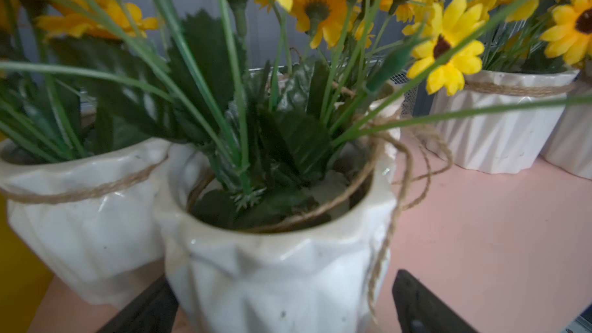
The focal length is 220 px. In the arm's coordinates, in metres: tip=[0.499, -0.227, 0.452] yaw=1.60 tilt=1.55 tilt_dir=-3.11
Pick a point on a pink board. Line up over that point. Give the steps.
Pink board: at (479, 231)
Going straight down, the gripper lands at: (286, 318)
Gap right in the image ≈ 0.130 m
Gap up in the image ≈ 0.047 m
Image right, in the arm's axes = (cos(yaw), sin(yaw)) = (cos(1.60), sin(1.60)) = (-0.029, 1.000)
Image up, in the arm's axes = (-sin(yaw), cos(yaw)) = (-1.000, -0.029)
Move = gap right × image right + gap up × image up = 0.130 × (-0.029, 1.000) + 0.047 × (-1.000, -0.029) = (-0.051, 0.129) m
Target = tip + move = (0.499, -0.227) + (-0.051, 0.129) = (0.448, -0.098) m
Distance to move = √((-0.051)² + 0.129²) = 0.139 m
Lined up before moving (within 0.02 m)? 0.139 ≥ 0.02, so no
